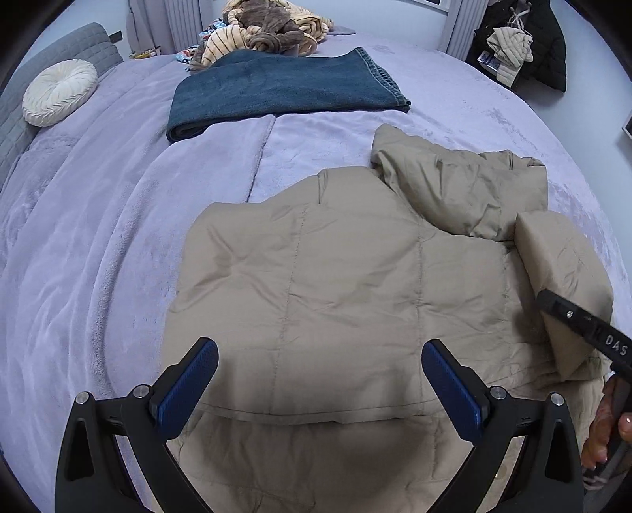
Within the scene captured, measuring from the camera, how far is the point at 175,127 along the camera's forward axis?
28.8 cm

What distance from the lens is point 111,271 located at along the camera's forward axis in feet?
0.598

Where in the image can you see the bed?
(98, 244)

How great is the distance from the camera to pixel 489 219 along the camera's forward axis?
0.202 m

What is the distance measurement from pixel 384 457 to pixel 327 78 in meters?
0.531

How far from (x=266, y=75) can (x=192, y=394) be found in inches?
19.46

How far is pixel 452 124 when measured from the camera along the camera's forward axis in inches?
14.22

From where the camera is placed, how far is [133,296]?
0.593 feet

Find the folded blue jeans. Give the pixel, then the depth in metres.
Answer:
(277, 91), 0.329 metres

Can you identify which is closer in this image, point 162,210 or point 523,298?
point 523,298

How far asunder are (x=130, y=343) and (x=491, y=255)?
34.1 centimetres

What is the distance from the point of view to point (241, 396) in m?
0.133

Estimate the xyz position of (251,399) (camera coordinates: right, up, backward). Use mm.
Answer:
(-41, -81, -132)

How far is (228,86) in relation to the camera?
32.8cm

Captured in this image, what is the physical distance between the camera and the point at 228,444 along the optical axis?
12.8cm

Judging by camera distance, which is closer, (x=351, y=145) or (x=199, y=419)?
(x=199, y=419)

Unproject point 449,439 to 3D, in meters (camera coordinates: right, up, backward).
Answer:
(0.094, -0.121, -0.125)

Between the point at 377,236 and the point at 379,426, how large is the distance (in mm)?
145

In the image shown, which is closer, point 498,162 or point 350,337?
point 350,337

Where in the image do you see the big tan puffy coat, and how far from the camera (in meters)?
(335, 276), 0.177 meters
